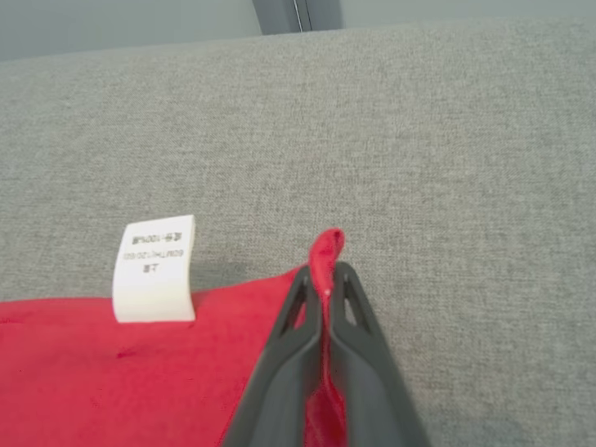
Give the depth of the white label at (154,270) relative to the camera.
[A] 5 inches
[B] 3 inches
A
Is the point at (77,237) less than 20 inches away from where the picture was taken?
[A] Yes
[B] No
A
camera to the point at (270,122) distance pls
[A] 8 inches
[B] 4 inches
A
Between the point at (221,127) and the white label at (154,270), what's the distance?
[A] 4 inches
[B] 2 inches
A
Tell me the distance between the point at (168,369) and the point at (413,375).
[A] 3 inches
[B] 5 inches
A
